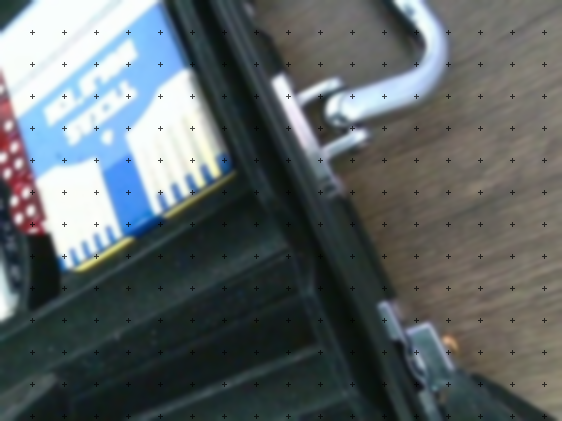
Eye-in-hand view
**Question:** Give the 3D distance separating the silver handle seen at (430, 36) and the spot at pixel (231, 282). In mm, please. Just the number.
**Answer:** 84

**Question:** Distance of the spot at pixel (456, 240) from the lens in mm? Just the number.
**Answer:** 127

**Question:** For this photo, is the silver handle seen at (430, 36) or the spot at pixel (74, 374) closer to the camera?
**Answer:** silver handle seen at (430, 36)

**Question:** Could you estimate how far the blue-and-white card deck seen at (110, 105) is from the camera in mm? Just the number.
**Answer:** 140

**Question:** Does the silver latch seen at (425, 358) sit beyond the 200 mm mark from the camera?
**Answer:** No.

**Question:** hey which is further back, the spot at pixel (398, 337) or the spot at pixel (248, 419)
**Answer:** spot at pixel (248, 419)

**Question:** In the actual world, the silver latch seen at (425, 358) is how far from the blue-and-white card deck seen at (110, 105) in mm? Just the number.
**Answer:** 109

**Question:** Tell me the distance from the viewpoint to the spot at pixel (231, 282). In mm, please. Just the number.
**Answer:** 142

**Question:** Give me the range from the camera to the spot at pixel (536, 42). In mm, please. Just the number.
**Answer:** 124

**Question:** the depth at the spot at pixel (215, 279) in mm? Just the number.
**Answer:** 143

